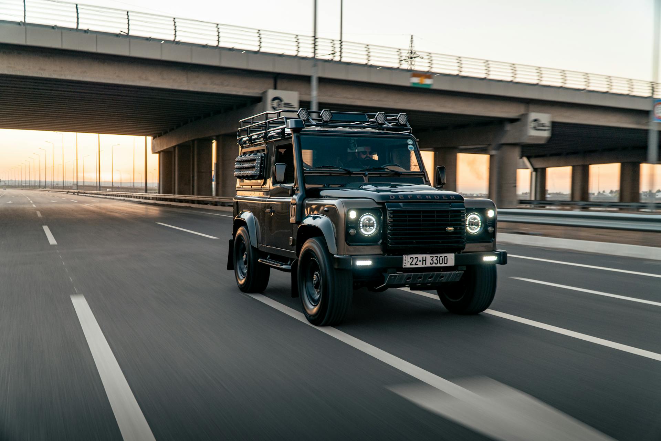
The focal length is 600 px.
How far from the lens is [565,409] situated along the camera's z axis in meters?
3.82

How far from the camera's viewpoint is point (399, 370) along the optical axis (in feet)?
15.4

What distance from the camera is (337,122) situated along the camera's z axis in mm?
7672

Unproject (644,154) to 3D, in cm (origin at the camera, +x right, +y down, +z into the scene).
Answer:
(3189, -673, 6072)

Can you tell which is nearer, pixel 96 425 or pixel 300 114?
pixel 96 425

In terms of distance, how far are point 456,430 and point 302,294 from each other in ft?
10.6

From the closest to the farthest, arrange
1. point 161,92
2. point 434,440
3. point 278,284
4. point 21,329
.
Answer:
point 434,440
point 21,329
point 278,284
point 161,92

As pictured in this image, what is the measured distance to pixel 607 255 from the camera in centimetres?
1333

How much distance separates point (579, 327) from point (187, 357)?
13.1 ft

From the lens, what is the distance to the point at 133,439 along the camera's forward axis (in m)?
3.38

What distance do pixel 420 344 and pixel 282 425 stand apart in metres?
2.18

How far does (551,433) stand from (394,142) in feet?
15.1

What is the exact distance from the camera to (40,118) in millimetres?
44719

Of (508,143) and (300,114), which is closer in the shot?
(300,114)

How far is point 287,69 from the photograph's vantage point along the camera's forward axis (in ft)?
105

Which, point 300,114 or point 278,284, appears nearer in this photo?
point 300,114

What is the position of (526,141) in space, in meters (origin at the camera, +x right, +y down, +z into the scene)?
(13.09, -5.31, 40.00)

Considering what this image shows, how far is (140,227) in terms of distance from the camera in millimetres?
20375

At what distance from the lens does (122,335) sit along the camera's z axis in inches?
228

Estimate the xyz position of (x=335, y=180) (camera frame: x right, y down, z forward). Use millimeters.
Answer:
(54, -470, 6953)

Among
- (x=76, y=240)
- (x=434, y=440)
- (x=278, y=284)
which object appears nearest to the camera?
(x=434, y=440)

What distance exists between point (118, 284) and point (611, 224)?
1068 cm

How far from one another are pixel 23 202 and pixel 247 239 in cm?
4453
